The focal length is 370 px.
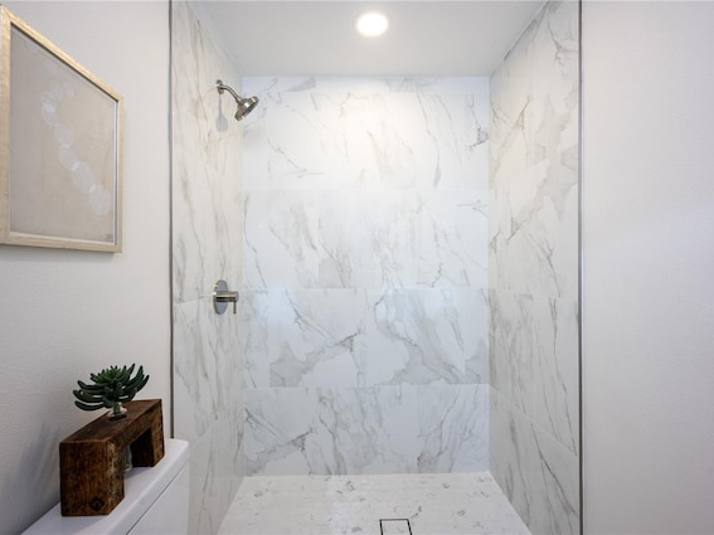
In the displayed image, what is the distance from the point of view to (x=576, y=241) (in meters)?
1.29

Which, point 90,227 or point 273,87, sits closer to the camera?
point 90,227

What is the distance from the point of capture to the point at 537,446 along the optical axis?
1.56 m

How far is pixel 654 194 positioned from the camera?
951 millimetres

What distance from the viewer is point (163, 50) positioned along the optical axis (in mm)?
1260

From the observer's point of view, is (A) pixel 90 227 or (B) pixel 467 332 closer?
(A) pixel 90 227

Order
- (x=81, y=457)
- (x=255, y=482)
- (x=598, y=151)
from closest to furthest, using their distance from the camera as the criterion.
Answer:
(x=81, y=457)
(x=598, y=151)
(x=255, y=482)

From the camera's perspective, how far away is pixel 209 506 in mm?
1579

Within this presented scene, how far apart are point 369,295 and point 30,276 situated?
4.95ft

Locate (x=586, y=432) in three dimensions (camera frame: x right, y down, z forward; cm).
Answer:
(76, 55, 124)

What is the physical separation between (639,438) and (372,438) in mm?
1345

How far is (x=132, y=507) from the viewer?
2.44ft

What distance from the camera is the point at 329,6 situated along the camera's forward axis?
1.52 m

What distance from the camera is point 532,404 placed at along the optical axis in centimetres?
160

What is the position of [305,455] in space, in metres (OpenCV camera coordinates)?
(-0.28, 1.03, 2.06)

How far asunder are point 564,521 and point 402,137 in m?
1.86

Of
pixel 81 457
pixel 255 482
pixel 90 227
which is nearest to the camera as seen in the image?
pixel 81 457

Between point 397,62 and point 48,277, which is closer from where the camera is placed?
point 48,277

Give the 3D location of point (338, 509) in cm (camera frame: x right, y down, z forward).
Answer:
(-9, 116, 179)

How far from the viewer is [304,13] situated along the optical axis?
5.11 feet

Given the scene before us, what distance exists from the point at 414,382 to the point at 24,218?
71.2 inches

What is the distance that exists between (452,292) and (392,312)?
35cm

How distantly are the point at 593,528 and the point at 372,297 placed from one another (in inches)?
50.7
